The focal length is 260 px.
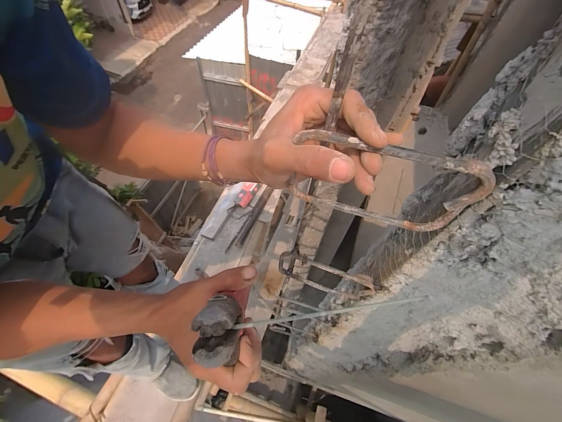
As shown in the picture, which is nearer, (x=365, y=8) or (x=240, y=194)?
(x=365, y=8)

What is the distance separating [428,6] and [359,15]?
625 millimetres

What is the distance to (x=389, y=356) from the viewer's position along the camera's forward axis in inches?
22.42

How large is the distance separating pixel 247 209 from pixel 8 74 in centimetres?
126.4

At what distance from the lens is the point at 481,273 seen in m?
0.254

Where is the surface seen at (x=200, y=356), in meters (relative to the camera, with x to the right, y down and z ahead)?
(-0.050, 0.090, 0.159)

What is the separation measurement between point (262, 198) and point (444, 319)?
1.225 meters

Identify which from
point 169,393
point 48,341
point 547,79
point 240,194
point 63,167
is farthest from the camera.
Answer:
point 240,194

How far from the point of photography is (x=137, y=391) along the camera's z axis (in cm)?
97.6

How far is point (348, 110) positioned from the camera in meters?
0.183

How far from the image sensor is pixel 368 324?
50.1cm

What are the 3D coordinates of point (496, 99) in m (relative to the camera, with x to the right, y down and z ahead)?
(0.175, -0.090, 0.209)

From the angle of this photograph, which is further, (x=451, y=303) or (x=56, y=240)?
(x=56, y=240)

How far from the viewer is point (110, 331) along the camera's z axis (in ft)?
0.877

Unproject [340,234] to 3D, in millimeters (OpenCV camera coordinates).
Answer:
(287, 113, 1250)

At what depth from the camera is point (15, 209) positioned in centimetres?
25.3

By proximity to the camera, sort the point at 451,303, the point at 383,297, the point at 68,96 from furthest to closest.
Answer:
the point at 383,297, the point at 451,303, the point at 68,96

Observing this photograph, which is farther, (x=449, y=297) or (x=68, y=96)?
(x=449, y=297)

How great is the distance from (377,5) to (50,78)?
1.384 ft

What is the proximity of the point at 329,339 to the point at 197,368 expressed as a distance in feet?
1.916

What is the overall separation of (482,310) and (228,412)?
6.876 feet

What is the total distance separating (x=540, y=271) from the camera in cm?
22.1

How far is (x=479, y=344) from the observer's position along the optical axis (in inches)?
13.80
